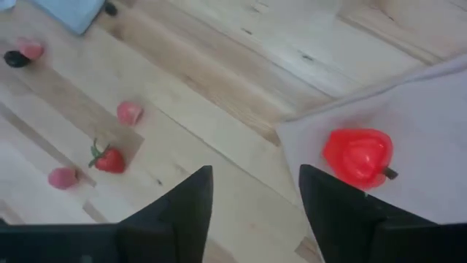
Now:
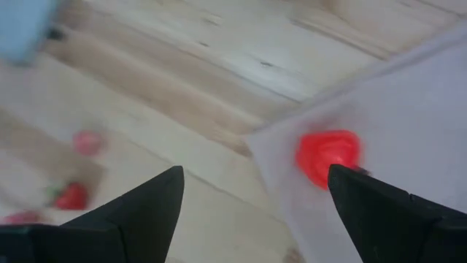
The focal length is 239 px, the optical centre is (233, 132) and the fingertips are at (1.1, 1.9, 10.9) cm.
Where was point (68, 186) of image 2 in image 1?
[110, 150]
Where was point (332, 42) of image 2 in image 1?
[378, 42]
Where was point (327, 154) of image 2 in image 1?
[356, 152]
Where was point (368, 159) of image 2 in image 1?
[395, 161]
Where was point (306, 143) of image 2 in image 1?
[335, 139]
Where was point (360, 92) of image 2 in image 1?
[398, 94]
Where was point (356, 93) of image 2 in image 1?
[395, 94]
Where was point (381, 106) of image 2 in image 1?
[418, 110]
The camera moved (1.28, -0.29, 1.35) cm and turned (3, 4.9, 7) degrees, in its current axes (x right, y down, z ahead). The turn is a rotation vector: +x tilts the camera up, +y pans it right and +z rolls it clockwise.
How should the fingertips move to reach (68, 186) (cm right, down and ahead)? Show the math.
In image 1: (110, 150)
Lens distortion: small, but there's too little parallax to triangulate reliably
Depth by eye ≈ 26.6 cm
Right of the camera ≈ -18.7 cm
Down from the camera ≈ 6.1 cm
Offset = (right, down, depth) - fingertips = (-18.7, 6.1, 26.6) - (1.1, 1.9, 10.9) = (-19.8, 4.2, 15.7) cm
Between the fingers? no
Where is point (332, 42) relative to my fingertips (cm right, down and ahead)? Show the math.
In image 1: (378, 42)
Lens distortion: small
With the camera's turn undone = (378, 42) rotated by (-3, -4.9, -7) degrees = (339, 45)
Disparity in x = 339 - 332 = 7 px, too small to triangulate
Depth by eye ≈ 25.7 cm
Right of the camera = (x - centre x) · depth / focal length = (332 - 233) · 25.7 / 239 = 10.6 cm
Down from the camera = (y - centre y) · depth / focal length = (42 - 132) · 25.7 / 239 = -9.7 cm
Offset = (right, down, depth) - fingertips = (10.6, -9.7, 25.7) - (1.1, 1.9, 10.9) = (9.5, -11.6, 14.8) cm
Between the fingers? no
